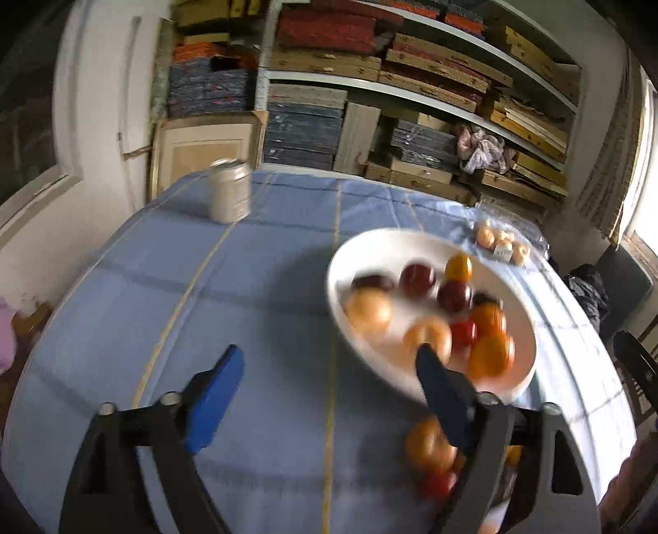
1. Quick check: how far is the point at x=371, y=121 from the point at x=270, y=457 in centimetres? A rough figure will do.
Approximately 136 cm
2. Quick check: how far is the point at x=355, y=368 from the point at x=352, y=417 in centimetres? A rough figure will do.
Approximately 5 cm
3. Quick check: how far is the point at x=172, y=172 from the point at x=443, y=167 in centimetres? A rough figure will do.
Approximately 147 cm
4. The point at x=443, y=167 and the point at x=540, y=332: which one is nearer to the camera?
The point at x=540, y=332
5. Give the depth of the point at x=355, y=368 relative to the camera. In centimetres, please. A rough figure will do.
Approximately 21 cm
6. Pick the farther one: the point at x=270, y=457 or the point at x=172, y=172.
The point at x=172, y=172
7. Report the depth value at the point at x=371, y=121. In centimetres, please. A rough figure will do.
Approximately 110 cm
8. So how far away from us is the point at x=352, y=417 in this picture in centimetres? A rough figure will do.
Approximately 18 cm
